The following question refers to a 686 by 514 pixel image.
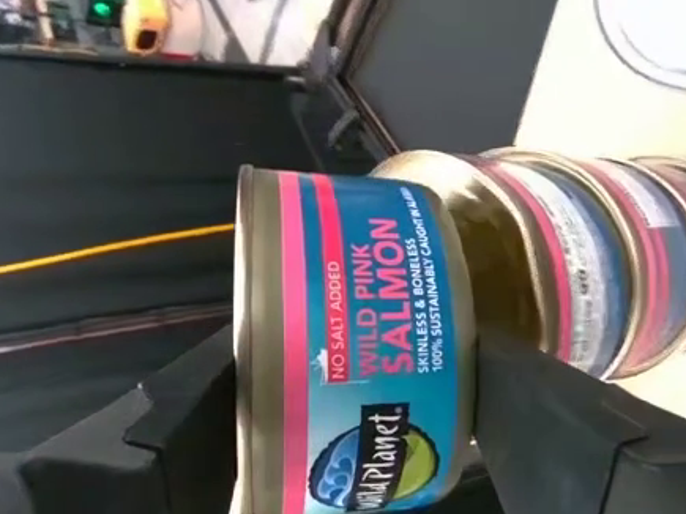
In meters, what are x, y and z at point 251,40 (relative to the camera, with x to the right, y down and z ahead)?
(-0.571, -1.345, 3.144)

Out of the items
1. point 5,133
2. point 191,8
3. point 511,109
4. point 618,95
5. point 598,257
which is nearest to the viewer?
point 598,257

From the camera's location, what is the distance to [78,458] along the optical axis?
0.053 meters

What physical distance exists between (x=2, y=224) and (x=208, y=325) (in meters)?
0.716

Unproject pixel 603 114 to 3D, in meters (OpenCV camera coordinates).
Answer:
(0.137, -0.075, 0.278)

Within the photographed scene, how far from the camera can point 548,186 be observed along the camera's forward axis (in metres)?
0.140

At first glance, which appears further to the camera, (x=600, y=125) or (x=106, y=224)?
(x=106, y=224)

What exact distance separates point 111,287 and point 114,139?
50.5cm

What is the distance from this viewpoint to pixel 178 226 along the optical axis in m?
1.804

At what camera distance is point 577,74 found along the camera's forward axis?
28.7 centimetres

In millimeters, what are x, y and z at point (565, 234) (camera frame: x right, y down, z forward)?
(56, -6, 131)

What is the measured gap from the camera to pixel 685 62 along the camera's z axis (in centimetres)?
15.7

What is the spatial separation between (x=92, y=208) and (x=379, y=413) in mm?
1795

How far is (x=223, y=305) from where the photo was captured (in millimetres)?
1897

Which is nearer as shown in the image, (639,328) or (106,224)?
(639,328)

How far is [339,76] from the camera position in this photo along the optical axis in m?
0.726

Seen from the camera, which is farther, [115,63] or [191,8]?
[191,8]

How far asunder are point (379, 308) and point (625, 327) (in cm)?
9.0

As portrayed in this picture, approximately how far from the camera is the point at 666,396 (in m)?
0.264

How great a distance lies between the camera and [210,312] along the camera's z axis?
180.9 cm

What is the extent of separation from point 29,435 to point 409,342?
53.69 inches

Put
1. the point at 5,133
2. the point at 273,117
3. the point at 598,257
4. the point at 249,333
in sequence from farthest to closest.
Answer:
the point at 273,117
the point at 5,133
the point at 598,257
the point at 249,333

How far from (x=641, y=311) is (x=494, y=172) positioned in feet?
0.189
